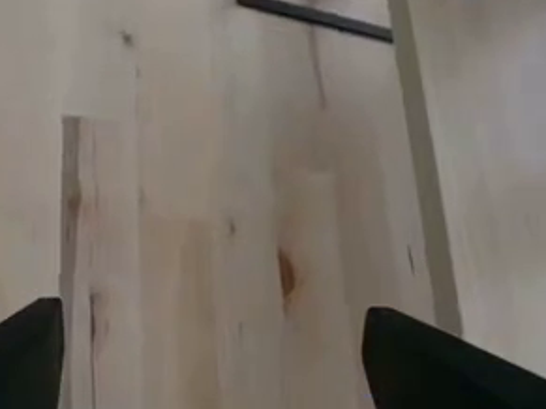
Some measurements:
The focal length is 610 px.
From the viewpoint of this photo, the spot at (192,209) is 35.4cm away.
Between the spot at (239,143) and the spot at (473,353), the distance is 30.5cm.
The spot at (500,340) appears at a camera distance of 23.2cm.
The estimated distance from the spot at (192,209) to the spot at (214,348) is 8.1cm.
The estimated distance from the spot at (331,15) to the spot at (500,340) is 29.9cm.
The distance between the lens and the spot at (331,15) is 46.3cm.
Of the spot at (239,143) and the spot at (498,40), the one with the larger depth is the spot at (239,143).
